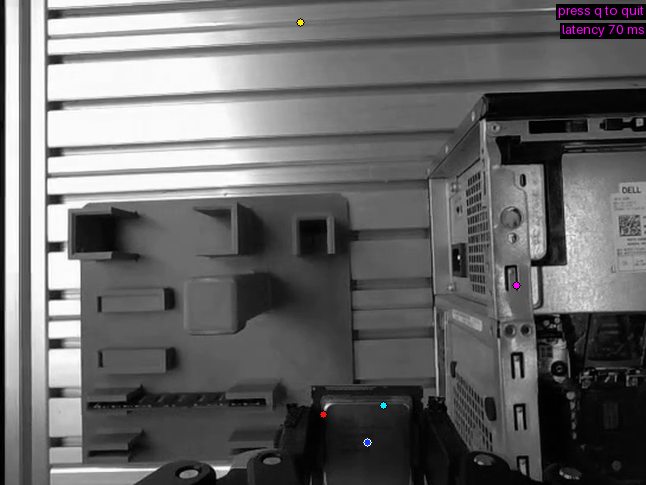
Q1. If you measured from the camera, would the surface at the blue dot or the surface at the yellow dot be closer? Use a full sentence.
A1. Measured from the camera, the closer of the surface at the blue dot and the surface at the yellow dot is the surface at the blue dot.

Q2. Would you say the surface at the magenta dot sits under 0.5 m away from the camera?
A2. yes

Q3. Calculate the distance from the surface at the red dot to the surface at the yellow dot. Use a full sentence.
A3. distance from the surface at the red dot to the surface at the yellow dot is roughly 0.340 m

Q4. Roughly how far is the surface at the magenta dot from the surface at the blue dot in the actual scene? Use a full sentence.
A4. The distance separating the surface at the magenta dot and the surface at the blue dot is roughly 0.099 m.

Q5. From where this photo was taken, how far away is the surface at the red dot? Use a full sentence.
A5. Along the camera's viewing axis, the surface at the red dot is 0.151 m out.

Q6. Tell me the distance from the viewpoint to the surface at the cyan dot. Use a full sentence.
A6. From where the picture was taken, the surface at the cyan dot is about 0.150 m away.

